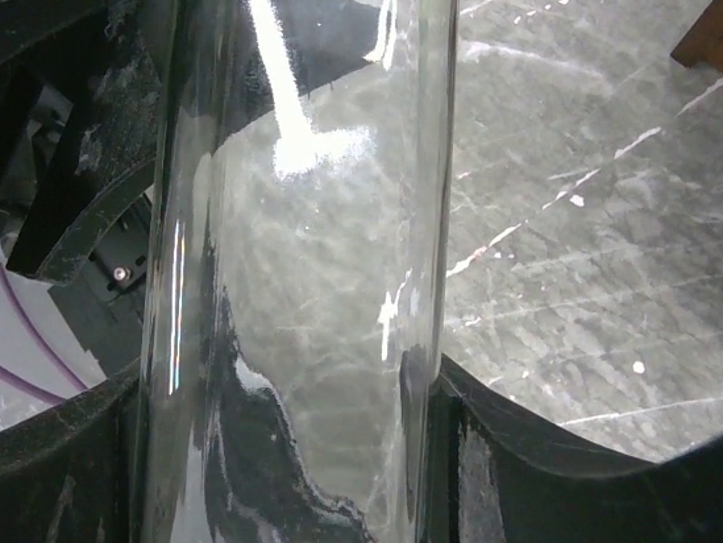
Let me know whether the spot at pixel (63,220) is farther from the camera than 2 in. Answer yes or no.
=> yes
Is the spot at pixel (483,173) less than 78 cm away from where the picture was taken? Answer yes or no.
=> yes
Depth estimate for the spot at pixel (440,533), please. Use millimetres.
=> 100 mm
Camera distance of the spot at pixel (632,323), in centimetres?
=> 37.2 cm
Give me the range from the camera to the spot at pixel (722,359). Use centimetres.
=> 36.0 cm
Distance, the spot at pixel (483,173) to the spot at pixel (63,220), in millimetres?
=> 297 mm
